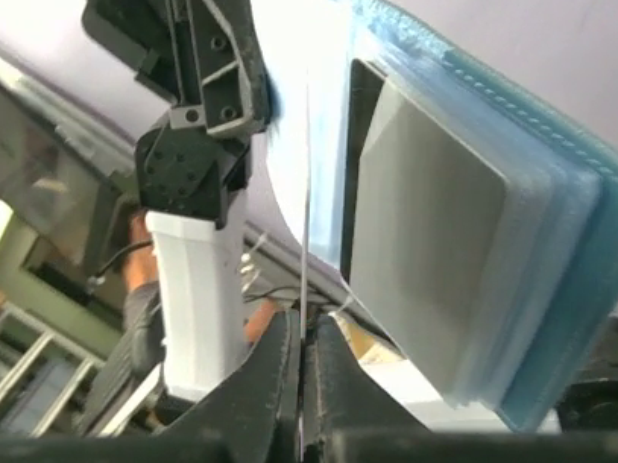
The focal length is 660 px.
<question>Estimate the distance between the camera and the surface at column 255, row 424. Measure in cm.</question>
<answer>8.2</answer>
<question>depth from camera for the surface at column 447, row 5
Measure in cm.</question>
<answer>65.2</answer>
<question>Is the surface at column 93, row 305 less than 300 cm from the camera?</question>
<answer>No</answer>
<question>camera distance: the surface at column 533, row 75 less than the surface at column 160, row 53?</question>
<answer>No</answer>
